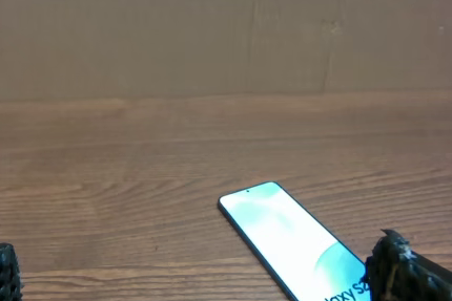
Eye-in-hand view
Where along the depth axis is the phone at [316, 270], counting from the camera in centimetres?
28.3
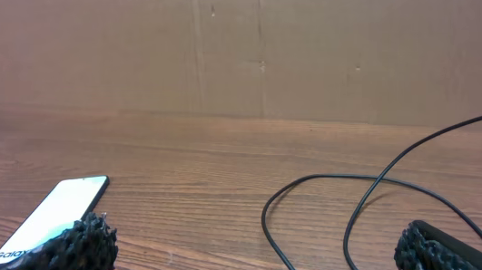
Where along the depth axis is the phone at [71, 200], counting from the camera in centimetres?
40.4
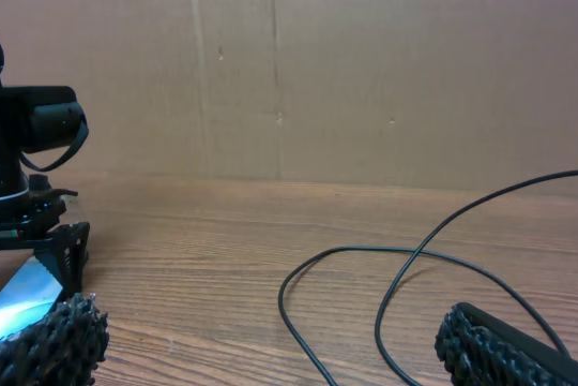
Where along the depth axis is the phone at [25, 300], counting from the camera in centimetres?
37.0
